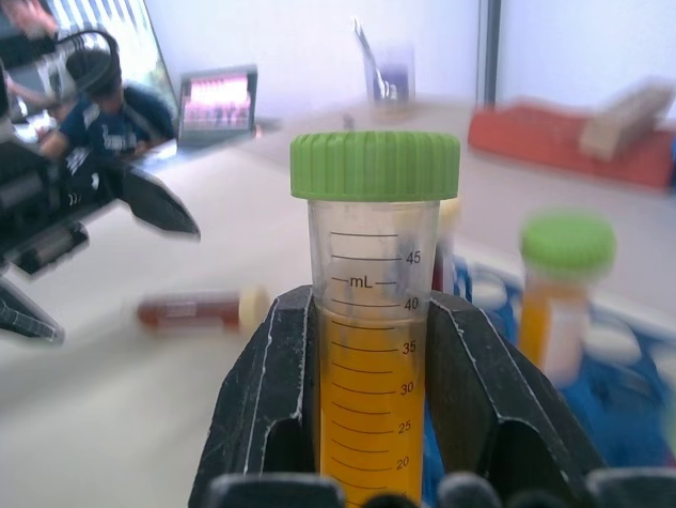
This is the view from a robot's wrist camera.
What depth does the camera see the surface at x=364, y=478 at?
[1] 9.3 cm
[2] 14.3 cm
1
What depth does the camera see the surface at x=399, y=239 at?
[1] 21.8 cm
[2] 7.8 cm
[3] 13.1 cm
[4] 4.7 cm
2
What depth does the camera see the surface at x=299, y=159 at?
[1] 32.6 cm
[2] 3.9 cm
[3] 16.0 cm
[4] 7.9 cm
4
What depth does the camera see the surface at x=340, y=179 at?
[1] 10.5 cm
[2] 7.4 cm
2
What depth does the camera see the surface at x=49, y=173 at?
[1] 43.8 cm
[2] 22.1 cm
2
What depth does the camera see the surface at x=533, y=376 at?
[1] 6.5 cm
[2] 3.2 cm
1
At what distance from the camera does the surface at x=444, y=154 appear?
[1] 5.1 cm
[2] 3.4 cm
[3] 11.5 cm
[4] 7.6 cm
4
